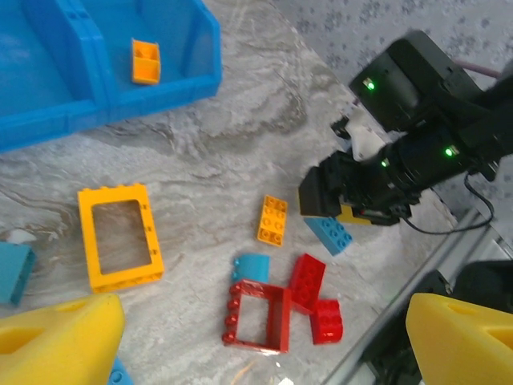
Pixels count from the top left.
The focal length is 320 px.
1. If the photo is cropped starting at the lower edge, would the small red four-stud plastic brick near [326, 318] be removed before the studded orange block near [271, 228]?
yes
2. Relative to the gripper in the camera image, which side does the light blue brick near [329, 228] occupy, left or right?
right
